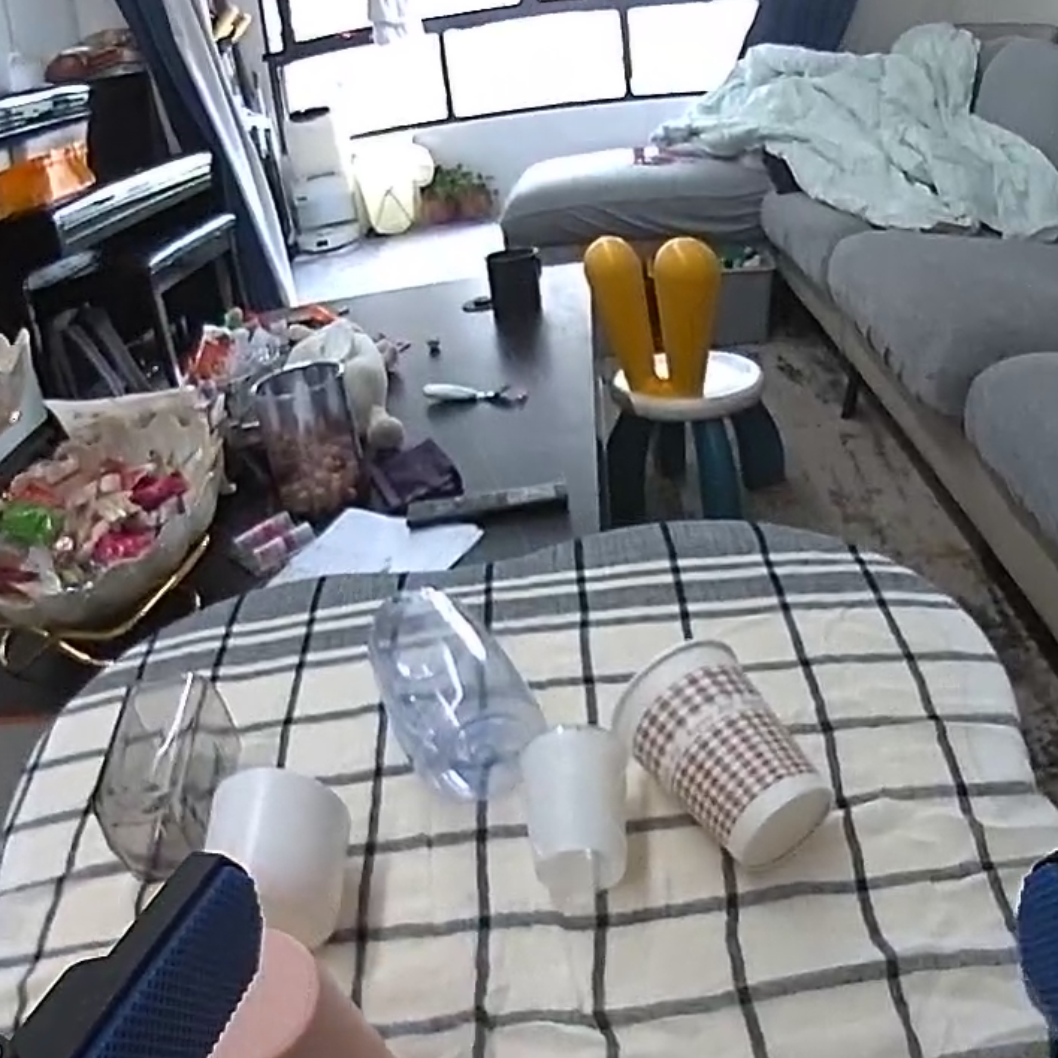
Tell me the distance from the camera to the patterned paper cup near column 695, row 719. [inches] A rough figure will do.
approximately 16 in

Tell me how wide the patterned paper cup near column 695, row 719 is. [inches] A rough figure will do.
approximately 2 in

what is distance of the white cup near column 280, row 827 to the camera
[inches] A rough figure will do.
approximately 15 in

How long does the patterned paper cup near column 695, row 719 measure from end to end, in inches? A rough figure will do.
approximately 4 in

